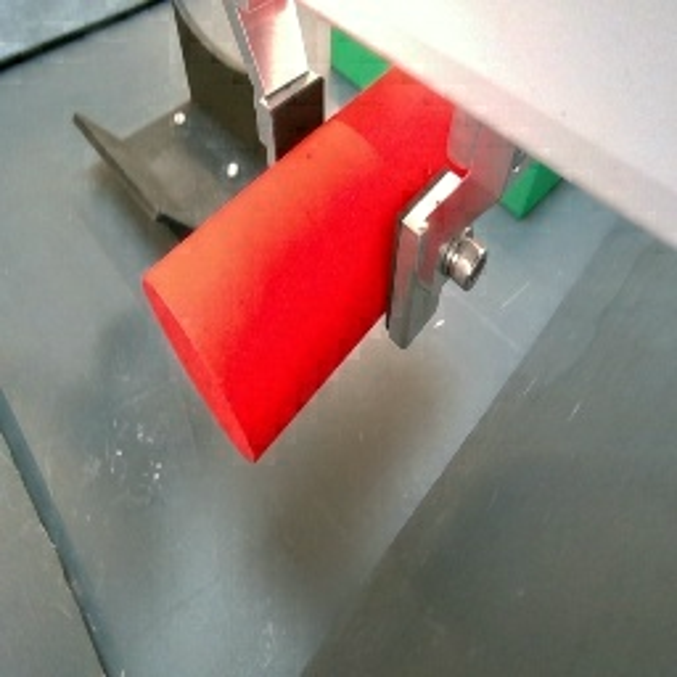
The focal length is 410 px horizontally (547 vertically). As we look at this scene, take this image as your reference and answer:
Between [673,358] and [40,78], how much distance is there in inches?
20.77

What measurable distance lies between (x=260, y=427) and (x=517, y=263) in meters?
0.24

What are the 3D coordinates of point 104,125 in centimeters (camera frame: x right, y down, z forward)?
(-20.4, -14.4, 36.8)

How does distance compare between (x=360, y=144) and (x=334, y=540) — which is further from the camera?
(x=334, y=540)

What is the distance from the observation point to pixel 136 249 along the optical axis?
0.979ft

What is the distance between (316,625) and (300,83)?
0.17 meters

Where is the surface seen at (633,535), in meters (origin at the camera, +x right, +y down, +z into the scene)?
(0.098, 0.048, 0.132)

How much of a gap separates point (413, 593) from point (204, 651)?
97 millimetres

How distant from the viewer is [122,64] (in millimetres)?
415

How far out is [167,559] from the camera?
0.666 feet

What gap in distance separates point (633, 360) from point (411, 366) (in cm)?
11.2

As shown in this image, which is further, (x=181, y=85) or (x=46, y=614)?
(x=181, y=85)

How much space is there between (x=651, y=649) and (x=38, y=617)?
0.724 feet

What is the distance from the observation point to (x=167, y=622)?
0.624ft

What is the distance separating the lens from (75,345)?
0.855ft

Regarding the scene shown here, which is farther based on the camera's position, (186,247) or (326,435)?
(326,435)

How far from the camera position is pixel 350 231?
122 mm

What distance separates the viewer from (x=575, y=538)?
144mm

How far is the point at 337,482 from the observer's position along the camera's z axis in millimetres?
221

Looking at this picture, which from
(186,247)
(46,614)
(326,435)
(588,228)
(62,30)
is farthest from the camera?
(62,30)

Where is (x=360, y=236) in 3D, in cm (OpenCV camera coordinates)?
(0.9, -2.3, 12.3)

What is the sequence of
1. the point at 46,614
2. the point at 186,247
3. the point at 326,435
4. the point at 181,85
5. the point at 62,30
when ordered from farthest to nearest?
1. the point at 62,30
2. the point at 181,85
3. the point at 326,435
4. the point at 46,614
5. the point at 186,247

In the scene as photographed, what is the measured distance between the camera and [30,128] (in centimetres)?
36.6
